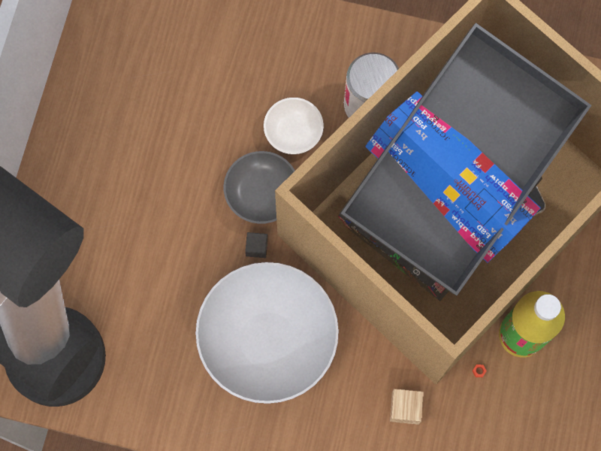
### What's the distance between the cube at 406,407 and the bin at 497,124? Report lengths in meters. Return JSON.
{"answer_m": 0.39}

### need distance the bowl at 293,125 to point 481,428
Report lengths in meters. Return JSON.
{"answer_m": 0.50}

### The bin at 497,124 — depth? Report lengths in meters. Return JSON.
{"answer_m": 1.63}

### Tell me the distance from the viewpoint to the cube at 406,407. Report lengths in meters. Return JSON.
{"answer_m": 1.70}

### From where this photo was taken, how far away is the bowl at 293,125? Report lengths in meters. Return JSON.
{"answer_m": 1.84}

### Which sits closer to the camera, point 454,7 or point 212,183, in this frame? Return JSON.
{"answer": "point 212,183"}

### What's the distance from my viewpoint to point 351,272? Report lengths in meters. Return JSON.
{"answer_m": 1.61}

